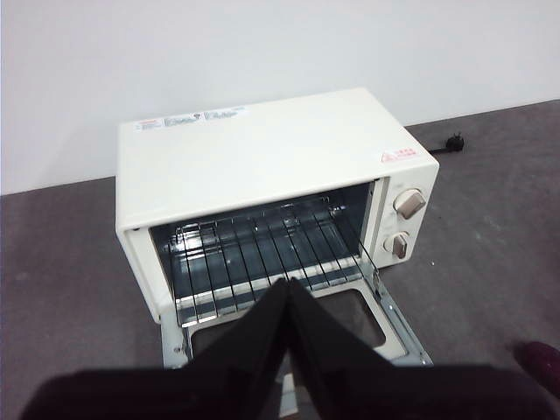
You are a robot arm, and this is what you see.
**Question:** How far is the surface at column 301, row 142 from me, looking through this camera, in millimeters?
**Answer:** I'd say 488 mm.

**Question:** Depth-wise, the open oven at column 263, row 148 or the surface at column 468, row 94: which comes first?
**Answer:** The open oven at column 263, row 148, I think.

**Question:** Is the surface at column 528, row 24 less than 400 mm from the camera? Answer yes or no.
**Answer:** no

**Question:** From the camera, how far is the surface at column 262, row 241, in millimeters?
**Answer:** I'd estimate 607 mm.

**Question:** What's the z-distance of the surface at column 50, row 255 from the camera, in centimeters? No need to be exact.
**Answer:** Maybe 63 cm.

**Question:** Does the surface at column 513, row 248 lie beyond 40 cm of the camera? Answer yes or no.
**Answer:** yes

